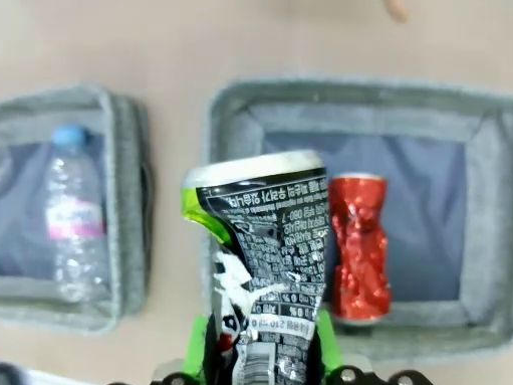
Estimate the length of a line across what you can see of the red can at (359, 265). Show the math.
Real span: about 12.2 cm
Edge pixels: (358, 174), (361, 322)
Apparent span = sqrt((361 - 358)^2 + (322 - 174)^2) = 148 px
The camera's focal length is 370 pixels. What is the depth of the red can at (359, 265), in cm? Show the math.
Depth = focal length * real span / apparent span = 370 * 12.2 / 148 = 30.5 cm
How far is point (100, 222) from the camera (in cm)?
33.0
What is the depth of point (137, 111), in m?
0.33
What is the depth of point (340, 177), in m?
0.29
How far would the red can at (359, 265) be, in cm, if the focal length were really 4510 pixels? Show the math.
Depth = focal length * real span / apparent span = 4510 * 12.2 / 148 = 371.8 cm
